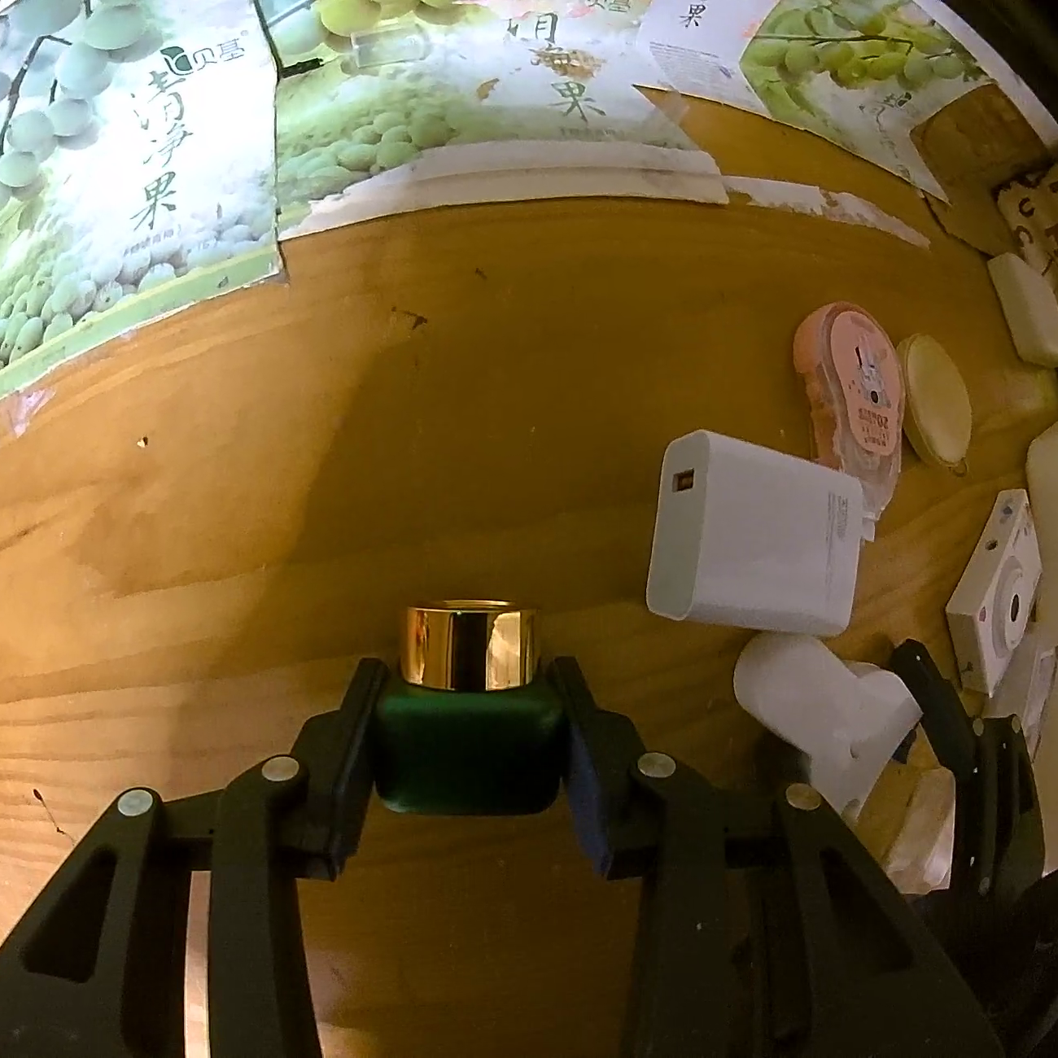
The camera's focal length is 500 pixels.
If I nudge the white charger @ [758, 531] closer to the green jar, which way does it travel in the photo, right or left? Left.
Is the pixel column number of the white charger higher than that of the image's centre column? Yes.
